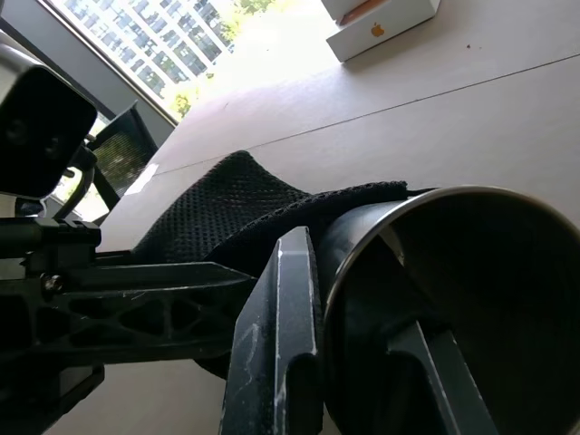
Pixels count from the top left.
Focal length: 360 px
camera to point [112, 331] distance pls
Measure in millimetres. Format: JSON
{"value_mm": 95}
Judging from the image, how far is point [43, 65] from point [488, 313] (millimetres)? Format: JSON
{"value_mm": 156}
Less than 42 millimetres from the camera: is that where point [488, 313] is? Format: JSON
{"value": false}
